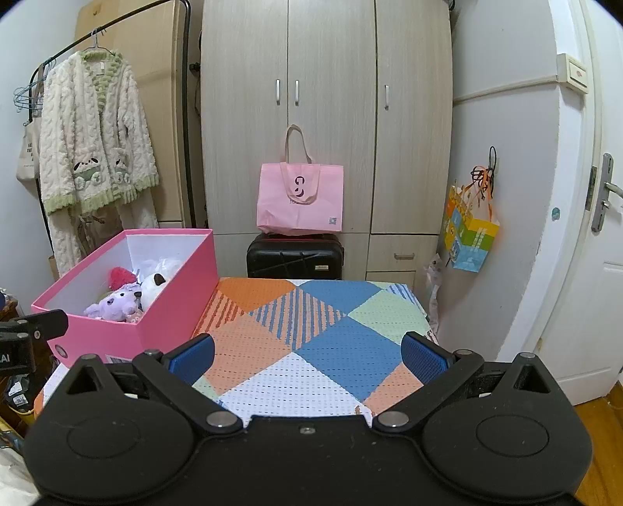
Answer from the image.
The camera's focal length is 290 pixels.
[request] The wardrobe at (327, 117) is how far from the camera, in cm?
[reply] About 102.3 cm
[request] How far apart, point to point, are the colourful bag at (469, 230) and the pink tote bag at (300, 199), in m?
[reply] About 0.604 m
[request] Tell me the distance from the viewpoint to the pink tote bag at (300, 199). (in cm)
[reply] About 105.1 cm
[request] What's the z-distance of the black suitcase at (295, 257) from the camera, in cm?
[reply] About 103.9 cm
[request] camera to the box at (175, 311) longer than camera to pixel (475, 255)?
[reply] No
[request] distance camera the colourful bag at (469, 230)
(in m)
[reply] About 0.798 m
